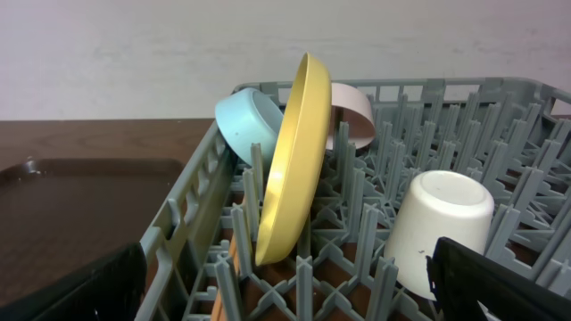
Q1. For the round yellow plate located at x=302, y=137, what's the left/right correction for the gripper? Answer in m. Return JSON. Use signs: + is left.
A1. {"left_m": -0.011}

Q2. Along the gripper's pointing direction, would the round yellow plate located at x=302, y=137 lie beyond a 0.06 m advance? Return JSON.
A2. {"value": true}

